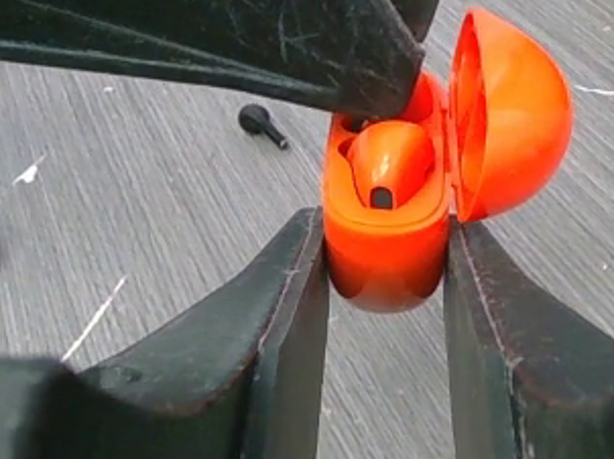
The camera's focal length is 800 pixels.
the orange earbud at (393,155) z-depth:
4.8in
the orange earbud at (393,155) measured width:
0.5in
